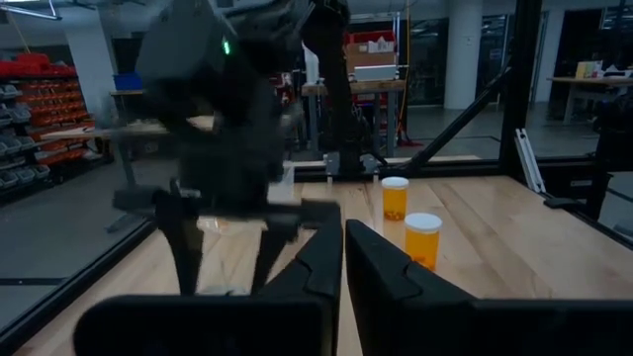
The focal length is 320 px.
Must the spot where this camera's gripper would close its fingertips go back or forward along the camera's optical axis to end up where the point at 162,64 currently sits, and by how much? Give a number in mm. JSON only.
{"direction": "forward", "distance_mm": 107}

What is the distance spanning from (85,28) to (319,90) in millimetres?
4562

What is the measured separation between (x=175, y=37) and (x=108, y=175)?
15.551 feet

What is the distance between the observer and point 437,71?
5067mm

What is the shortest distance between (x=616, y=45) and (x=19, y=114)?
7.54m

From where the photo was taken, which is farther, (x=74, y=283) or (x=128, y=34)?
(x=128, y=34)

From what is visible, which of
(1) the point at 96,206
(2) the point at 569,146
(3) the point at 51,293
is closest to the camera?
(3) the point at 51,293

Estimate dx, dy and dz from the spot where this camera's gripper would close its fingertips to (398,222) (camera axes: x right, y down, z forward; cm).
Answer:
(12.7, 5.2, 44.3)

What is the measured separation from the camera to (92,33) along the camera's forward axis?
4.75m

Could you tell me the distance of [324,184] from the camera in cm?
75.0

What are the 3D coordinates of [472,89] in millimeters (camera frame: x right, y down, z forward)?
(2451, -1460, 5081)

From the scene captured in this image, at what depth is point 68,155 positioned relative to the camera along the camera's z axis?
13.601ft

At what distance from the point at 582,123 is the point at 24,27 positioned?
8.06m

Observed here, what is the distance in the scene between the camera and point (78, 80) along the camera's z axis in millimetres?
4416

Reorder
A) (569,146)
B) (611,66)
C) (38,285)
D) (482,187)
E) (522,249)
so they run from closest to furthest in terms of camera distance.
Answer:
1. (522,249)
2. (482,187)
3. (38,285)
4. (569,146)
5. (611,66)

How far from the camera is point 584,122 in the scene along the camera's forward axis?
4.47 metres

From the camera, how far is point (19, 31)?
4555 millimetres

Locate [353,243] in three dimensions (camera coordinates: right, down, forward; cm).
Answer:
(1.0, 1.8, 9.0)

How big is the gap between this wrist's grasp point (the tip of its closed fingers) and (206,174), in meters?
0.15

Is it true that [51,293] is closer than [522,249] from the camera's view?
Yes

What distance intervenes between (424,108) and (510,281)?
535.6cm

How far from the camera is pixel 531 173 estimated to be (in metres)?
0.66

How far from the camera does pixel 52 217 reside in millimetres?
2975

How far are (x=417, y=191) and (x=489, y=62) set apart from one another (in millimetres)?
5385

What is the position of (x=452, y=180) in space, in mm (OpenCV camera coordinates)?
(305, -1, 729)

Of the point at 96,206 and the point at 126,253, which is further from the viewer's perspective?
the point at 96,206

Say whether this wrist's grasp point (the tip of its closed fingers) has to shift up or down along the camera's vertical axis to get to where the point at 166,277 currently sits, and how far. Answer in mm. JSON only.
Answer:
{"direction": "down", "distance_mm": 113}
